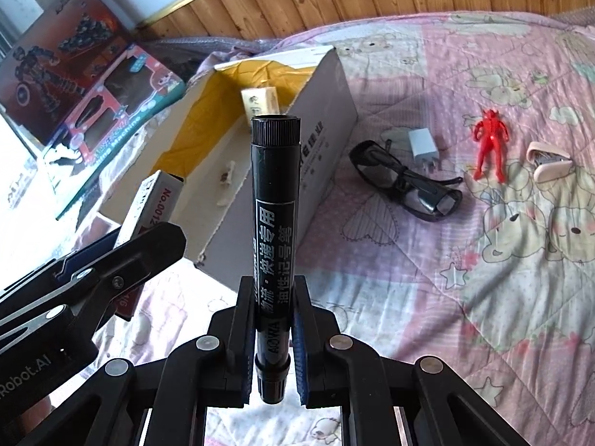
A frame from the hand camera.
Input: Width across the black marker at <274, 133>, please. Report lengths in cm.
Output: About 1.2 centimeters.
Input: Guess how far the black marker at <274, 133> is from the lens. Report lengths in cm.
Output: About 7.7 centimeters.
